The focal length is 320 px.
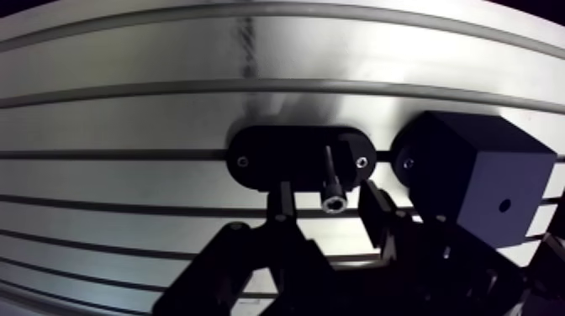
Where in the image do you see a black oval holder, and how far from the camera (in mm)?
[268,155], 213 mm

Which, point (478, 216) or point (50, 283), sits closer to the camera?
point (478, 216)

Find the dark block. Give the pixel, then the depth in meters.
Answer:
(470, 172), 0.155 meters

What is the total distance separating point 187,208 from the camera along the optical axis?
0.838 ft

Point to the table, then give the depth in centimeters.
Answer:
[126,109], 21.3 centimeters

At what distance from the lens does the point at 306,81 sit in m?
0.211

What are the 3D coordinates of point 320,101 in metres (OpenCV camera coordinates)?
(0.033, -0.040, 0.210)

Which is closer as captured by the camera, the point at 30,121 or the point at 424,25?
the point at 424,25

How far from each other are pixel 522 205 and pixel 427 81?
0.358 feet

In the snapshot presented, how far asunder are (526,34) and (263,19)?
205 mm

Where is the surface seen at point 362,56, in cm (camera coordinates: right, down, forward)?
(6.0, -6.8, 19.6)

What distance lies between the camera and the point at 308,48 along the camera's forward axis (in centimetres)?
19.4

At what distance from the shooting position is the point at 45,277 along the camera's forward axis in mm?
303

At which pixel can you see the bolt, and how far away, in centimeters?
(333, 180), 18.4 centimeters

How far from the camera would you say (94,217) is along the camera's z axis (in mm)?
257

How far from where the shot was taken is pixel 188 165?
232mm

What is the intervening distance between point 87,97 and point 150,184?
8.5cm

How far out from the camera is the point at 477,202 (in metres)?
0.162

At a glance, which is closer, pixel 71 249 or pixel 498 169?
pixel 498 169

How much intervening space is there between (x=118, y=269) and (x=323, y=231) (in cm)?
20.3

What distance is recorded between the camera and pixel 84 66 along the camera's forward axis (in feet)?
0.649
